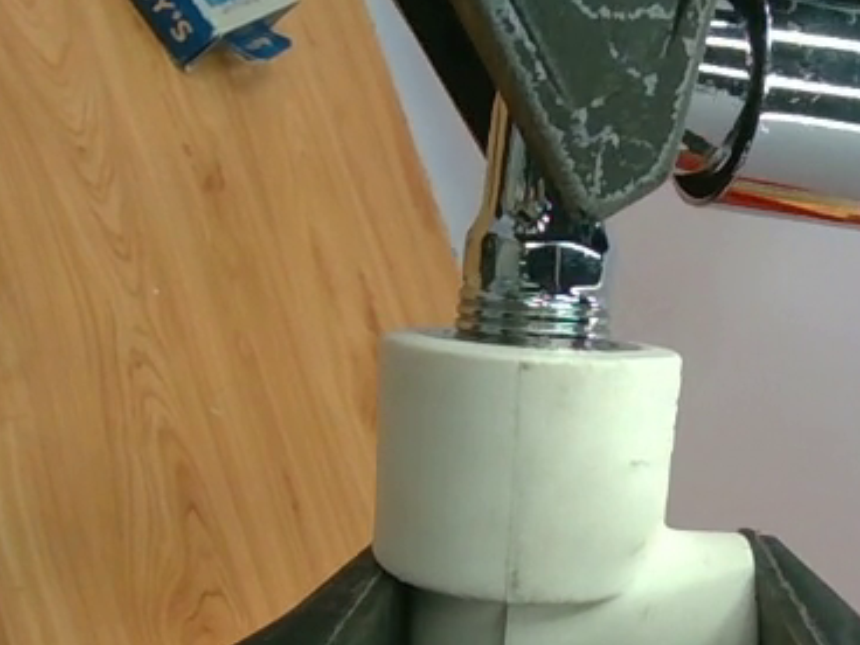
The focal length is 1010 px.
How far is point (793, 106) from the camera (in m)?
0.11
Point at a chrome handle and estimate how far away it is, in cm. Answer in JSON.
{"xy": [826, 118], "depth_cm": 11.5}
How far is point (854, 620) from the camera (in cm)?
10.6
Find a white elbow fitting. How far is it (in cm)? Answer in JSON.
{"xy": [585, 606], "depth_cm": 11.7}
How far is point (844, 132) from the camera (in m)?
0.12
